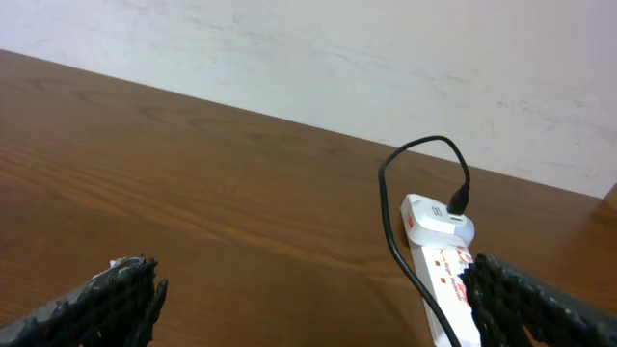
Prompt: Give me the range from the camera to point [291, 256].
Response: 31.6cm

Prompt: Give me the range from the camera to point [168, 181].
Response: 37.8cm

Prompt: Give me the range from the camera to point [264, 23].
Response: 54.2cm

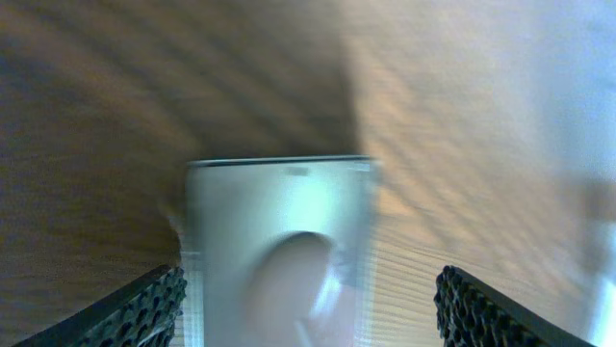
Prompt: Give me the range from the camera to point [251, 234].
Response: 11.1cm

Prompt: Give me the range from the camera to point [339, 226].
Response: 13.3cm

Prompt: Give me the range from the camera to point [593, 56].
Response: 32.1cm

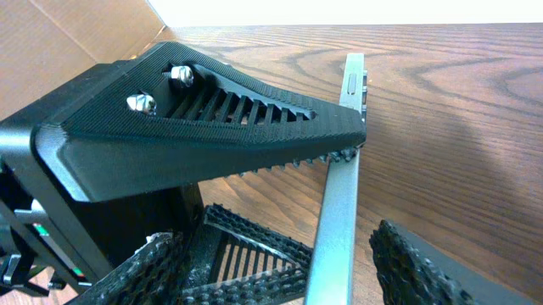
Prompt: Give me the range from the camera to point [289, 46].
Response: 49.6cm

Prompt: Give me the range from the camera to point [321, 58].
Response: 44.1cm

Prompt: Give me the range from the camera to point [244, 85].
Response: 8.8cm

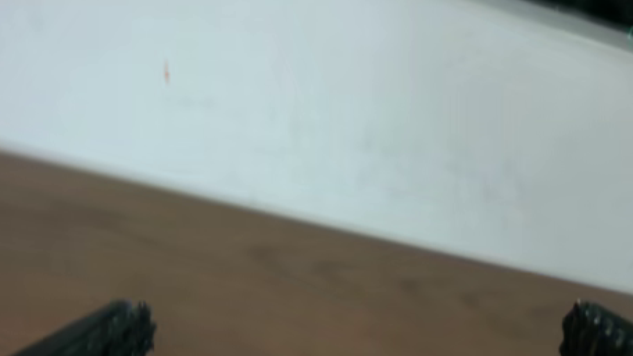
Prompt: Give me the range from the camera to point [181, 188].
Response: 66.8cm

Prompt: Give me the range from the camera to point [297, 22].
Response: 56.2cm

Prompt: Give me the range from the camera to point [460, 35].
Response: 55.9cm

